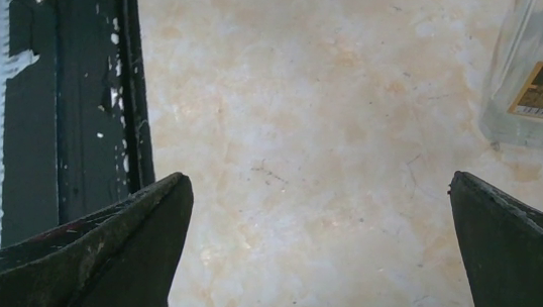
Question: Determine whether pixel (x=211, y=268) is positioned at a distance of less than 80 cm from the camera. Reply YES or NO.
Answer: YES

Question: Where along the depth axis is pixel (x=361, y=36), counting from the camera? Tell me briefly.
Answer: The camera is 35.0 cm from pixel (x=361, y=36).

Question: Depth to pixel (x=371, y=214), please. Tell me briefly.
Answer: That's 31.4 cm.

